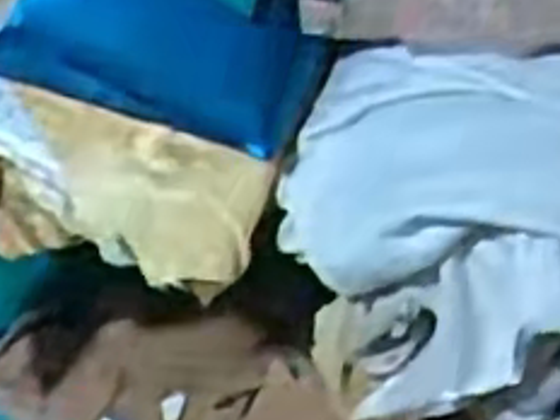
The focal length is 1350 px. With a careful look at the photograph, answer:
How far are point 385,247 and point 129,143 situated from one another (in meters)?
0.157

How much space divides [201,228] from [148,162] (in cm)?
4.7

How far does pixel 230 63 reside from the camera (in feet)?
2.174

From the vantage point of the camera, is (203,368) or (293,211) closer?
(293,211)

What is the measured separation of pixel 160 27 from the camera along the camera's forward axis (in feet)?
2.160

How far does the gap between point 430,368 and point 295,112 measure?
0.464 feet

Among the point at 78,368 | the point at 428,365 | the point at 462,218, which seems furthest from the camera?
the point at 78,368

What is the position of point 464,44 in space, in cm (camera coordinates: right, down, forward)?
(8.3, -7.5, 60.6)

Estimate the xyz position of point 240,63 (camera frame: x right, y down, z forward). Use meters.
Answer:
(-0.020, -0.072, 0.664)

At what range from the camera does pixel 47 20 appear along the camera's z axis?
0.651m

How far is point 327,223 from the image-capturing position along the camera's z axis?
636 mm

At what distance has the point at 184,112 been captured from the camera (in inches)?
26.51

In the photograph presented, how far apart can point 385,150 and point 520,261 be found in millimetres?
83

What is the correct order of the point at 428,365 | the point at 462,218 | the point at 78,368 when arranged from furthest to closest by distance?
the point at 78,368
the point at 428,365
the point at 462,218

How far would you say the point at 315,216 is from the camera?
2.121 feet

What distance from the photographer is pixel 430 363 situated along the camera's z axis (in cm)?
65.9

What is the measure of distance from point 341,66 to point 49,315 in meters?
0.386

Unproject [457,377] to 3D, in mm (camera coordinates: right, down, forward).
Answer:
(84, 79, 643)

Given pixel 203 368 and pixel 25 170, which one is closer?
pixel 25 170

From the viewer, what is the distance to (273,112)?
671 millimetres

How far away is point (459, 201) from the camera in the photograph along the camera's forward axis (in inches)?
23.20

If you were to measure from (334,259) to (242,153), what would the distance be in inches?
3.16

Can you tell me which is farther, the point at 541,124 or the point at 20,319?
the point at 20,319
